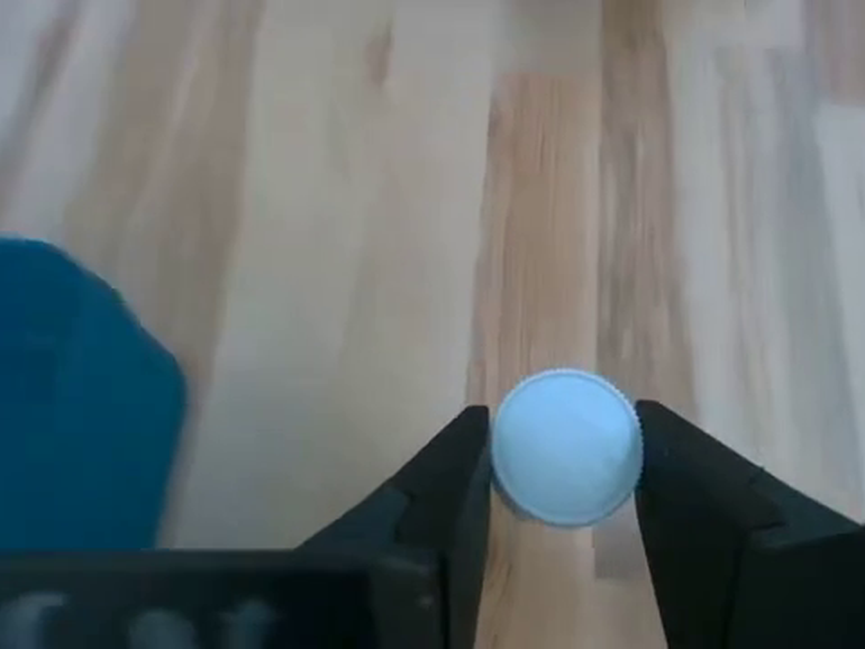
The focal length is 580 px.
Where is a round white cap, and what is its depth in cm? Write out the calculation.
Location: (564, 431)
Edge pixels: (566, 370), (566, 525)
Span in the image = 525 - 370 = 155 px
Actual span: about 2.5 cm
Distance from the camera = focal length * actual span / span in the image = 580 * 2.5 / 155 = 9.4 cm
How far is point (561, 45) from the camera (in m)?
0.238
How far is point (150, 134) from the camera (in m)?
0.224
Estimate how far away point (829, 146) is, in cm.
22.4
